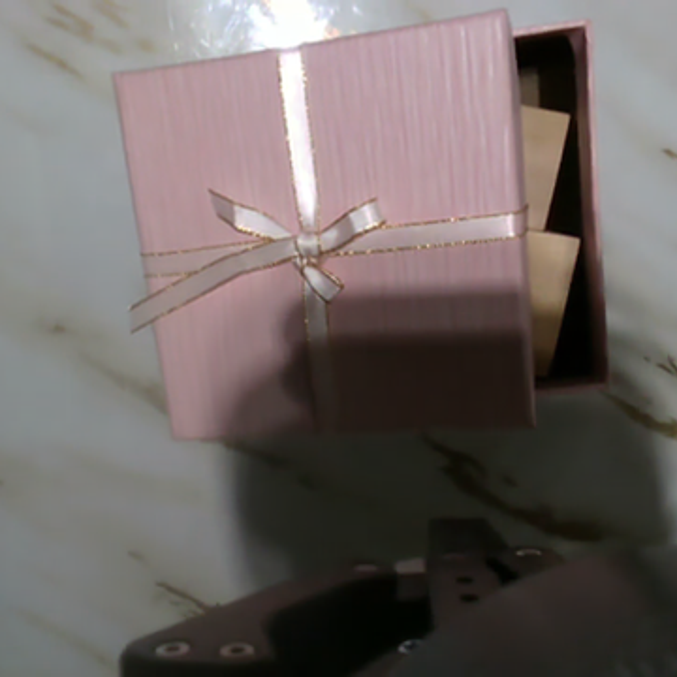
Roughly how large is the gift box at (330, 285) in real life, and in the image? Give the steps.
Physical size ≈ 14.6 cm
Opposite edges: (314, 44), (341, 428)
Size in the image = sqrt((341 - 314)^2 + (428 - 44)^2) = 385 px
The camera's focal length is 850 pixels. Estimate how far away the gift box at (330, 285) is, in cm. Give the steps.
Depth = focal length * physical size / size in the image = 850 * 14.6 / 385 = 32.2 cm
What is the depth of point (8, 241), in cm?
40.4
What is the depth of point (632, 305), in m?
0.416
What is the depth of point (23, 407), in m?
0.422
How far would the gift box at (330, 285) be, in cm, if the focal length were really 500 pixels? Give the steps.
Depth = focal length * physical size / size in the image = 500 * 14.6 / 385 = 19.0 cm
